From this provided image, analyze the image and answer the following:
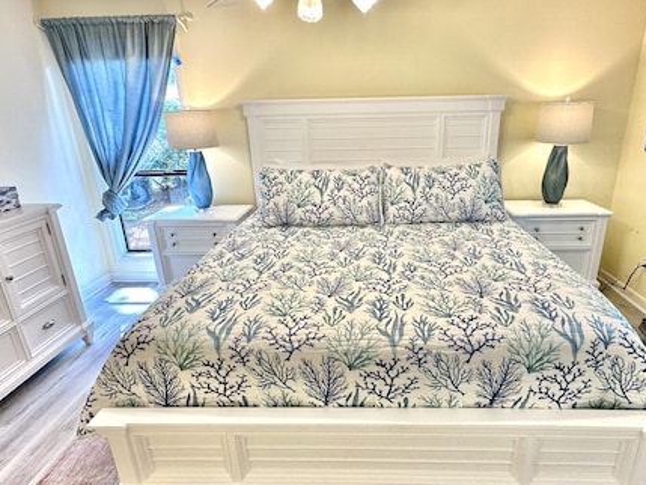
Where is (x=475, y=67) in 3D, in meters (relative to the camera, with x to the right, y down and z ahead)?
(1.12, -1.28, 2.70)

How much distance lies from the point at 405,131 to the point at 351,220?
93 cm

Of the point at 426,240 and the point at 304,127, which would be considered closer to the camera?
the point at 426,240

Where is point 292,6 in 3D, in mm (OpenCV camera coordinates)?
(-188, -1651, 2731)

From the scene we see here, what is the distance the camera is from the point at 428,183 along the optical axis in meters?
2.36

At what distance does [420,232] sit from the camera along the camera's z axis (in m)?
2.15

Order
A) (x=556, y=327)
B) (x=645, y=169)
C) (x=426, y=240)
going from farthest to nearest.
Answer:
(x=645, y=169)
(x=426, y=240)
(x=556, y=327)

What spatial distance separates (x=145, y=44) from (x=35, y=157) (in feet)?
3.56

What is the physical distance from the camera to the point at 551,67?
8.59 feet

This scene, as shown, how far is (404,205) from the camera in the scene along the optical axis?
2354 millimetres

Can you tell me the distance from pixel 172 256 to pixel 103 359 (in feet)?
2.60

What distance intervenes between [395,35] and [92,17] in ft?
6.92

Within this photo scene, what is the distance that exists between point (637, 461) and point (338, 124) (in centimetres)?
248

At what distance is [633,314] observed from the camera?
97.0 inches

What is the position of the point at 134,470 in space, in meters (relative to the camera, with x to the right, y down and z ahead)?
(-0.64, 0.80, 1.44)

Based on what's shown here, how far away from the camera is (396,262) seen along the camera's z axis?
1742 millimetres

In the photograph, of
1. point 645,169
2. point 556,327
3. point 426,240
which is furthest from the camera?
point 645,169

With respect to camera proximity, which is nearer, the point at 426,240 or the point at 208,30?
the point at 426,240

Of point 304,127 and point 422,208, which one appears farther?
point 304,127

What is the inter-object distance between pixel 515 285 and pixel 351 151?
177cm

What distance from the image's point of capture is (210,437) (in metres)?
1.35

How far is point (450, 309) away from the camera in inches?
52.0

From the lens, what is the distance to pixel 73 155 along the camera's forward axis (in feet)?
10.6
